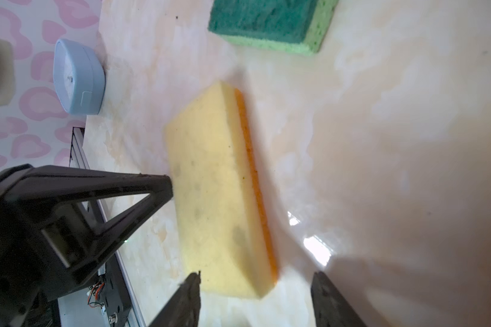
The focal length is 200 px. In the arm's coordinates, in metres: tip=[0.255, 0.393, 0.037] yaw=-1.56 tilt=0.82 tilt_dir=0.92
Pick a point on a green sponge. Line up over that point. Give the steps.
Green sponge: pixel (275, 19)
Where the gripper would land: (284, 263)
Offset right in the picture ≈ 0.010 m (measured parallel to the ground, though from here the point appears left of the landing spot)
Offset up in the picture ≈ 0.115 m
Picture right, in the arm's axes = (cos(yaw), sin(yaw)) = (cos(-1.56), sin(-1.56)) = (0.011, -1.000)
Picture up, in the arm's axes = (-sin(yaw), cos(yaw)) = (1.000, 0.011)
Move = offset right × picture right + offset up × picture up = 0.010 × (0.011, -1.000) + 0.115 × (1.000, 0.011) = (0.115, -0.009) m
Target = tip + move = (0.255, 0.393) + (0.115, -0.009) = (0.370, 0.384) m
Distance to move = √(0.115² + (-0.009)²) = 0.115 m
Lined up to begin with (within 0.02 m)? 0.115 ≥ 0.02, so no
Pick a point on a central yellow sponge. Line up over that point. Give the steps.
Central yellow sponge: pixel (221, 217)
Where the gripper would land: (284, 263)
Offset right in the picture ≈ -0.029 m
Offset up in the picture ≈ 0.024 m
Picture right, in the arm's axes = (cos(yaw), sin(yaw)) = (cos(-1.56), sin(-1.56)) = (0.011, -1.000)
Picture up, in the arm's axes = (-sin(yaw), cos(yaw)) = (1.000, 0.011)
Move = offset right × picture right + offset up × picture up = -0.029 × (0.011, -1.000) + 0.024 × (1.000, 0.011) = (0.024, 0.029) m
Target = tip + move = (0.255, 0.393) + (0.024, 0.029) = (0.279, 0.422) m
Distance to move = √(0.024² + 0.029²) = 0.038 m
Lined up to begin with (within 0.02 m)? 0.038 ≥ 0.02, so no
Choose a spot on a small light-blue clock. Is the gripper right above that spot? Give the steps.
Small light-blue clock: pixel (77, 70)
Where the gripper would land: (284, 263)
Offset right in the picture ≈ -0.317 m
Offset up in the picture ≈ 0.184 m
Picture right, in the arm's axes = (cos(yaw), sin(yaw)) = (cos(-1.56), sin(-1.56)) = (0.011, -1.000)
Picture up, in the arm's axes = (-sin(yaw), cos(yaw)) = (1.000, 0.011)
Move = offset right × picture right + offset up × picture up = -0.317 × (0.011, -1.000) + 0.184 × (1.000, 0.011) = (0.181, 0.319) m
Target = tip + move = (0.255, 0.393) + (0.181, 0.319) = (0.436, 0.712) m
Distance to move = √(0.181² + 0.319²) = 0.367 m
Lined up (within 0.02 m)? 0.367 ≥ 0.02, so no
